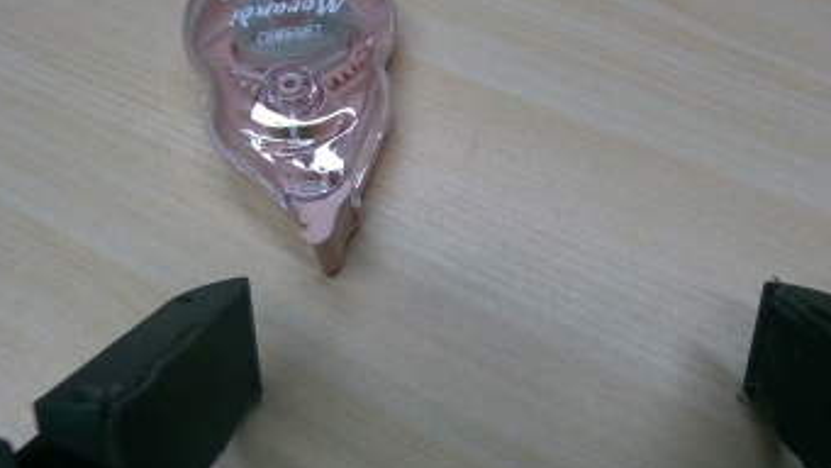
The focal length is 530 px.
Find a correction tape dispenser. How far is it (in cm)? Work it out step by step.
Location: (291, 35)
Opposite edges: (205, 123), (388, 123)
Span in the image = 388 − 205 = 183 px
Real span ≈ 4.0 cm
Distance from the camera = focal length × real span / span in the image = 530 × 4.0 / 183 = 11.6 cm
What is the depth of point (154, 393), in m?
0.060
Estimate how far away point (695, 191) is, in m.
0.119
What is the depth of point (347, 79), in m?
0.119
